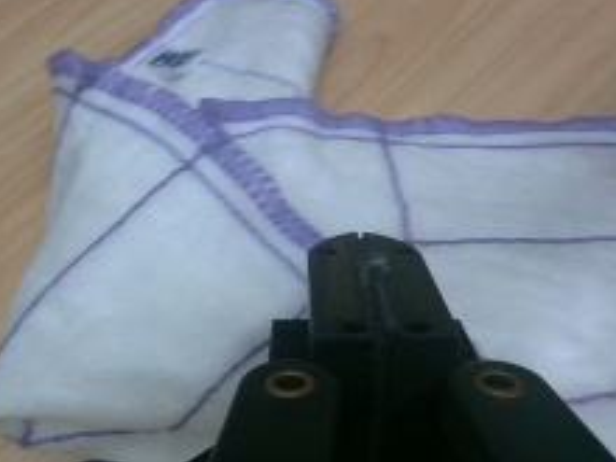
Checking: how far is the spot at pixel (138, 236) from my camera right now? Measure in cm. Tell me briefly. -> The depth is 14.4 cm.
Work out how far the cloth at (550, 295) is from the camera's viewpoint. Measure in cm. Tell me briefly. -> Looks like 15.3 cm.
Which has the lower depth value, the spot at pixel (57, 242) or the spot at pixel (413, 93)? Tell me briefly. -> I'd say the spot at pixel (57, 242).
